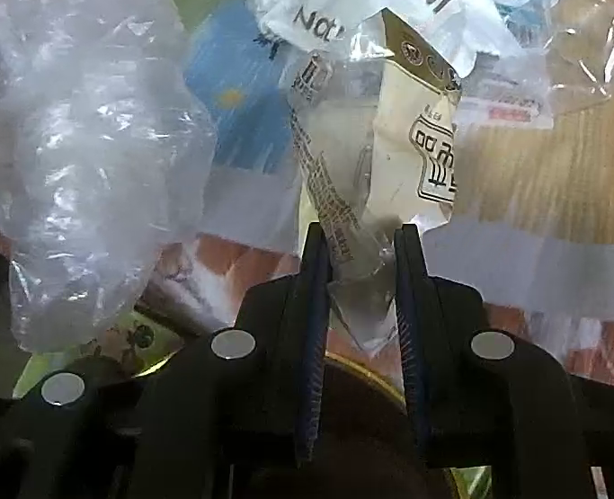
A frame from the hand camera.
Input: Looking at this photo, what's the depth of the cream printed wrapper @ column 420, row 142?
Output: It's roughly 126 mm from the lens.
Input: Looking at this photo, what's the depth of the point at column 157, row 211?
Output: It's roughly 148 mm from the lens.
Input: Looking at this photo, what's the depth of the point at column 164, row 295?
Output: It's roughly 371 mm from the lens.
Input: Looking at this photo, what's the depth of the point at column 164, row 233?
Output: It's roughly 154 mm from the lens.
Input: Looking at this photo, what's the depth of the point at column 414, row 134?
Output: It's roughly 125 mm from the lens.
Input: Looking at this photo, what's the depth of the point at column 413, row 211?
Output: It's roughly 126 mm from the lens.
